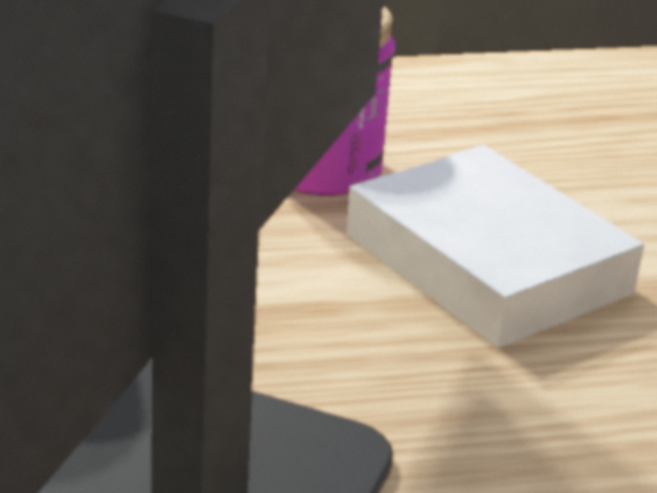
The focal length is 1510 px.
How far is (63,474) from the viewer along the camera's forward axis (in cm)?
74.0

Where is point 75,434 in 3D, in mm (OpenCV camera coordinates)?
(-99, 74, 587)

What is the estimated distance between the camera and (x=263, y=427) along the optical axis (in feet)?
2.567

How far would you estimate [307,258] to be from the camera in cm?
94.4

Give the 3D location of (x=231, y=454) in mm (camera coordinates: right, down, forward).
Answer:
(-45, 96, 693)

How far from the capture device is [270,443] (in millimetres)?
772

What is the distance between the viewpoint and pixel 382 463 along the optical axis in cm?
76.5

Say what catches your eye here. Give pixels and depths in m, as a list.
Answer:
- box (493, 243): 0.902 m

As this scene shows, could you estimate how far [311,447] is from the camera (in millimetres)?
771

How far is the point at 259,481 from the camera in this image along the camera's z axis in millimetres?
746

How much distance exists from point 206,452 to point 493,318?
262 mm

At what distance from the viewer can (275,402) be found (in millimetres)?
801
